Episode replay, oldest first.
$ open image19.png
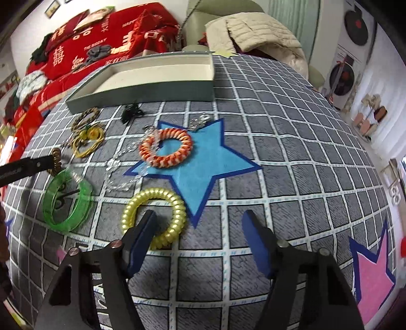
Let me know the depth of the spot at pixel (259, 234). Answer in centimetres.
8.2 centimetres
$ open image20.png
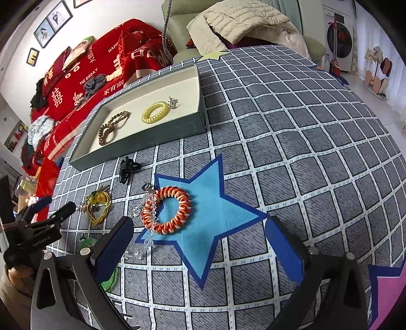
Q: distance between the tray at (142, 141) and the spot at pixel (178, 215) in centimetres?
12.7 centimetres
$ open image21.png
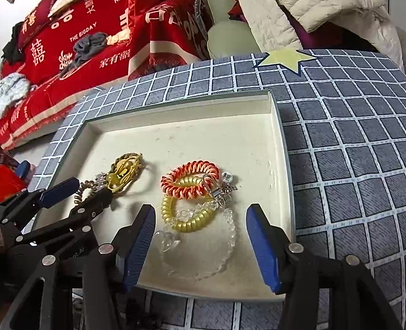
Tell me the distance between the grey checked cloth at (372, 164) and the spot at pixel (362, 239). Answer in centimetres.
8.7 centimetres
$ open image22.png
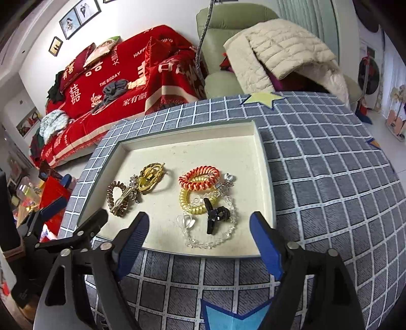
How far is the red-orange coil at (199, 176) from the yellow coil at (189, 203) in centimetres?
4.2 centimetres
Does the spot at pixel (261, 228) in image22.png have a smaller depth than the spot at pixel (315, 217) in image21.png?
Yes
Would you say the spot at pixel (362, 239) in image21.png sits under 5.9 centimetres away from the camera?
No
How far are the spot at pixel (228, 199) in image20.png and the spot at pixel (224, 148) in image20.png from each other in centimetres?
6.4 centimetres
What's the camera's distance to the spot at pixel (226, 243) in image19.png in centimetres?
11.3 centimetres
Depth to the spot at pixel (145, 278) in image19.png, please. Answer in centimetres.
9.5 centimetres
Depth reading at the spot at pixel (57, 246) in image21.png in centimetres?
11.0 centimetres
